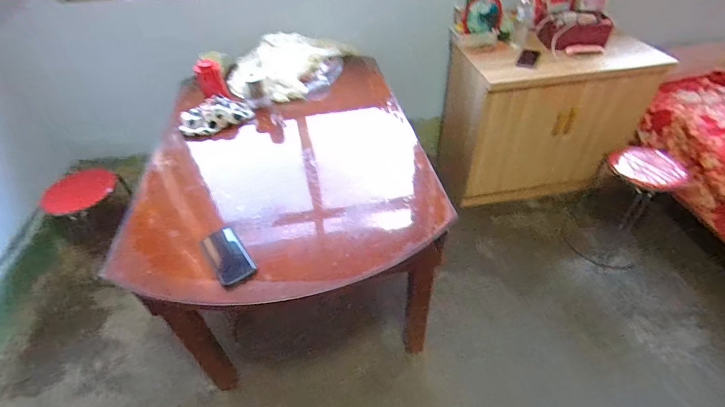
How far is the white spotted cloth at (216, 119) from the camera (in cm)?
130.2
